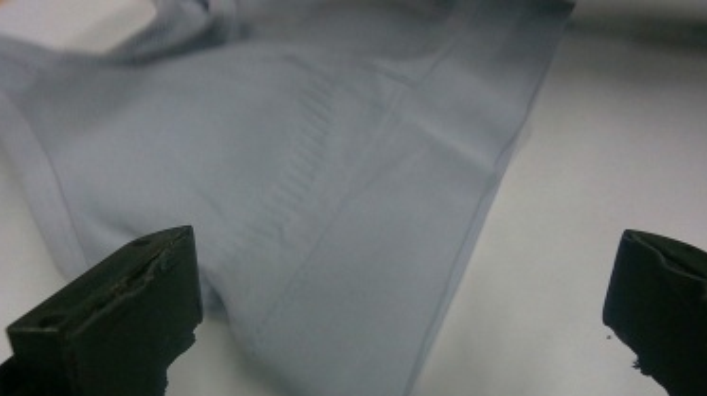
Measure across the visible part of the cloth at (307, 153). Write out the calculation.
True size ≈ 23.7 cm
Opposite edges: (70, 53), (478, 226)
Size in the image = √((478 − 70)² + (226 − 53)²) = 443 px
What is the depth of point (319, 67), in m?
0.21
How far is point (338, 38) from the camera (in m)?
0.25
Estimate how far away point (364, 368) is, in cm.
15.1
